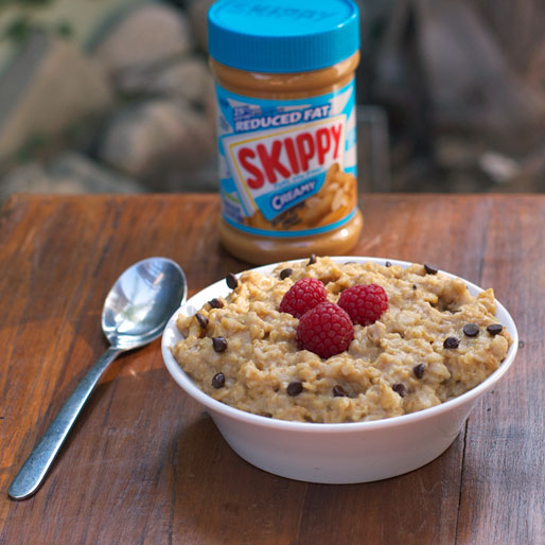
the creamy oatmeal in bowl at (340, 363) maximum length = 16.0 centimetres
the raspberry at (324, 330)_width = 2.4 centimetres
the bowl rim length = 15.4 centimetres
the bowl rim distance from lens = 57.1 centimetres
